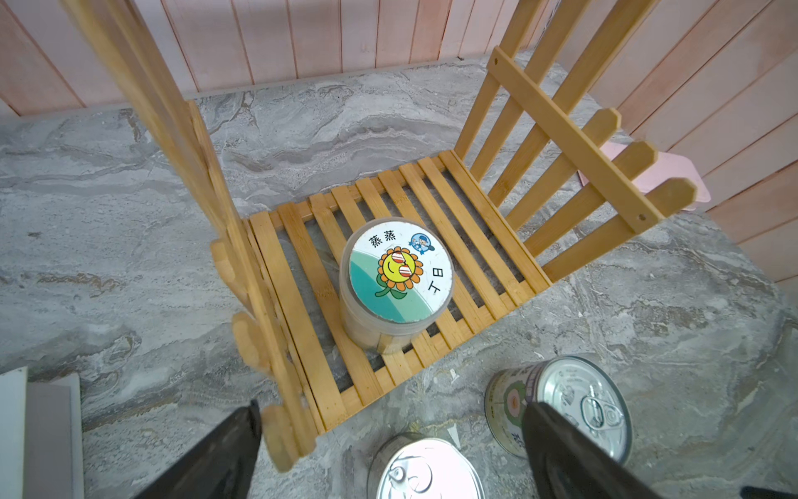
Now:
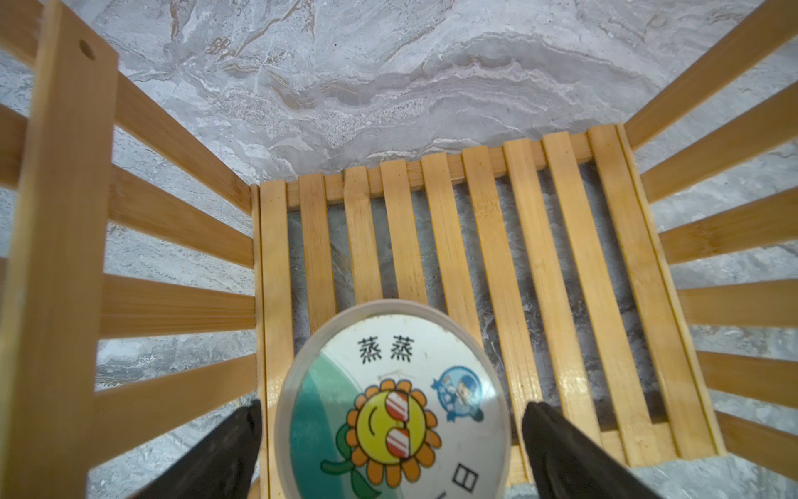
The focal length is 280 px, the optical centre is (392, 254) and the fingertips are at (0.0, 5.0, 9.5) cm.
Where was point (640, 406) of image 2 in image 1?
[510, 275]
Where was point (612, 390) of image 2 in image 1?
[497, 275]
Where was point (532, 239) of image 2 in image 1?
[431, 211]
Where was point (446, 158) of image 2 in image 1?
[370, 179]
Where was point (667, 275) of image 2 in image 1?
[498, 212]
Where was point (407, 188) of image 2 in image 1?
[352, 201]
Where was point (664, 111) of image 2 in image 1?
[466, 137]
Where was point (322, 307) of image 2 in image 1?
[321, 284]
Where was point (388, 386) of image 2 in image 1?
[390, 252]
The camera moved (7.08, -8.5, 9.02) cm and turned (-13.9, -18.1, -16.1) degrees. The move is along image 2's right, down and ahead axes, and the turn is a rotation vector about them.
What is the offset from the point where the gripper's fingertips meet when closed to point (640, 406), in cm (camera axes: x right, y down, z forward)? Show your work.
In image 1: (510, 275)
Lens distortion: small
Corrected for the turn = (510, 275) rotated by (13.9, 18.1, 16.1) degrees = (630, 257)
Parallax in y = 257 − 406 = -149 px
Pixels from centre = 257 − 254 = 3 px
Depth = (focal length × move down − pixels from centre × move ahead) / parallax = (280 × (-8.5) − 3 × 9.02) / (-149) = (-2380 − 27.06) / (-149) = -2407.06 / (-149) = 16.2 cm
Right of the camera ≈ 14.4 cm
Down from the camera ≈ 8.2 cm
From the fingertips = (right, down, depth) − fingertips = (14.4, 8.2, 16.2) − (0.0, 5.0, 9.5) = (14.4, 3.2, 6.7) cm
Between the fingers? no
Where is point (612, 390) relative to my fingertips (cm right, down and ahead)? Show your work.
In image 1: (497, 275)
Lens distortion: small
Corrected for the turn = (497, 275) rotated by (13.9, 18.1, 16.1) degrees = (612, 253)
Parallax in y = 253 − 390 = -137 px
Pixels from centre = 253 − 254 = -1 px
Depth = (focal length × move down − pixels from centre × move ahead) / parallax = (280 × (-8.5) − (-1) × 9.02) / (-137) = (-2380 − (-9.02)) / (-137) = -2370.98 / (-137) = 17.3 cm
Right of the camera ≈ 13.7 cm
Down from the camera ≈ 7.9 cm
From the fingertips = (right, down, depth) − fingertips = (13.7, 7.9, 17.3) − (0.0, 5.0, 9.5) = (13.7, 2.9, 7.8) cm
Between the fingers? no
